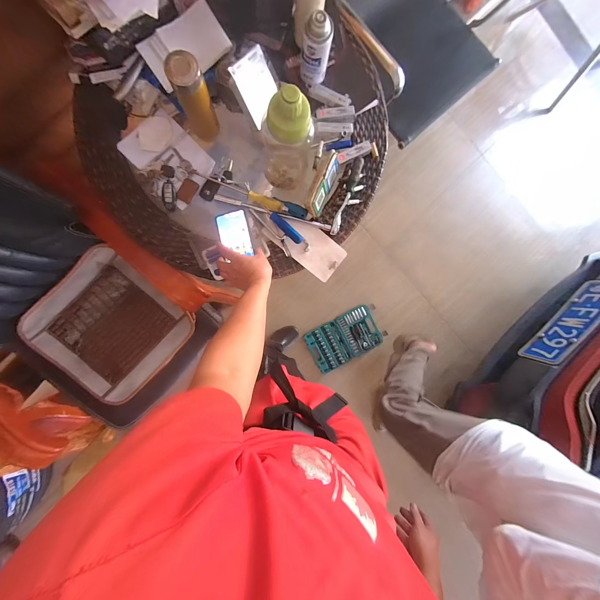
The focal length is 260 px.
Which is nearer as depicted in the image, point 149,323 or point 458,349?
point 149,323

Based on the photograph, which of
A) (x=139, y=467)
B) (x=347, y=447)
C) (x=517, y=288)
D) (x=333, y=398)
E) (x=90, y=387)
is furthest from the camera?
(x=517, y=288)

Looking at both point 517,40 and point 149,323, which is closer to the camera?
point 149,323

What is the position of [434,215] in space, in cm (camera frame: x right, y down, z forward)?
(84.6, -52.7, 160.6)

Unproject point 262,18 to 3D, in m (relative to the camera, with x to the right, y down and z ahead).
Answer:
(-0.088, -0.648, 0.590)

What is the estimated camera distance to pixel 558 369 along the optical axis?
102.1cm

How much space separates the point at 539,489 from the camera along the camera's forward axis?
1.702ft

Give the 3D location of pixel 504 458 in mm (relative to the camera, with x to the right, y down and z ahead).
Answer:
(476, 370, 596)

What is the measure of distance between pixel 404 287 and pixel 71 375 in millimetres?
1607

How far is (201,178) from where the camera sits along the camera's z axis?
2.183ft

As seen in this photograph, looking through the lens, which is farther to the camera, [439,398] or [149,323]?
[439,398]

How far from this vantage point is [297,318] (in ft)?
5.066

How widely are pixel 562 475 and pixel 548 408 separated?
0.558m

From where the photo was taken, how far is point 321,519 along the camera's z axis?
17.7 centimetres

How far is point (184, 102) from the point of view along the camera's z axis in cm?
54.2

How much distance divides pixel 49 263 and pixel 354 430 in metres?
0.986

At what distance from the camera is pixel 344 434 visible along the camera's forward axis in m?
0.415

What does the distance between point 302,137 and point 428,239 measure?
1.439 meters

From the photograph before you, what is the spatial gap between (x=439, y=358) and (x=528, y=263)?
84.4cm

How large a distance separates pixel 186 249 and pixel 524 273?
2046mm

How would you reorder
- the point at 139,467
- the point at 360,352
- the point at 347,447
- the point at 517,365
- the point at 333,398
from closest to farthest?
the point at 139,467 → the point at 347,447 → the point at 333,398 → the point at 517,365 → the point at 360,352

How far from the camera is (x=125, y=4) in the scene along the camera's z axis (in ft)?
1.543

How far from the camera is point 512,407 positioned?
1.039 m
